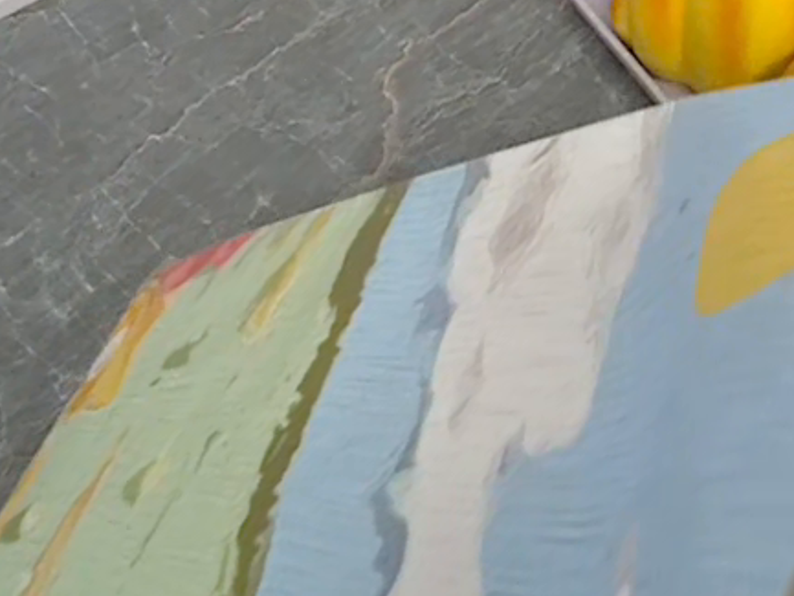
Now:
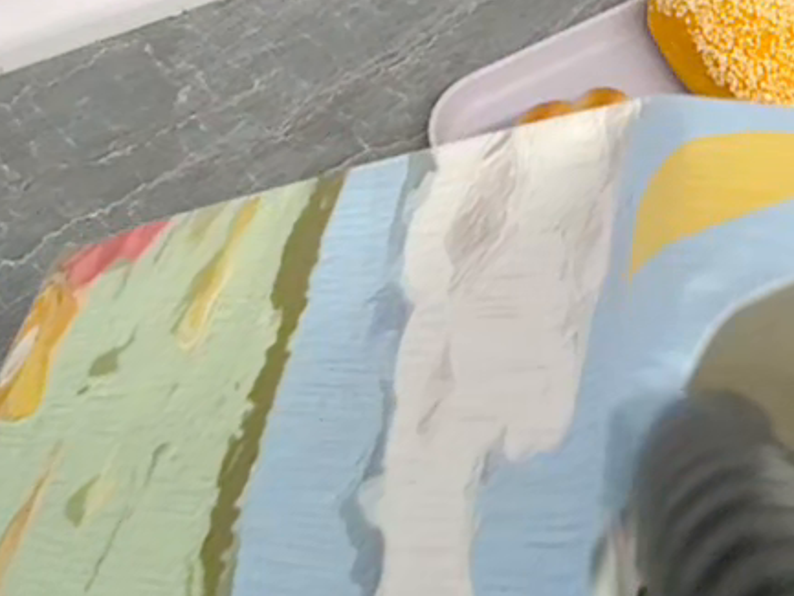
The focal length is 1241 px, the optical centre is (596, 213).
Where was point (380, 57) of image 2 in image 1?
out of view
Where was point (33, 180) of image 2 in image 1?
[172, 53]
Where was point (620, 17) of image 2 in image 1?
out of view
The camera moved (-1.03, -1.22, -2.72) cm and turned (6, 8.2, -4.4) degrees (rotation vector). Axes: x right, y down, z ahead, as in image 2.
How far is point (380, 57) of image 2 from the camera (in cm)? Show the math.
Same point in image 1: out of view, so can't triangulate
Estimated depth ~ 55.7 cm
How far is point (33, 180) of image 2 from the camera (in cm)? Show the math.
Same point in image 1: (172, 53)
Lens distortion: small, but non-square pixels can throw off triangulation
Estimated depth ~ 51.2 cm
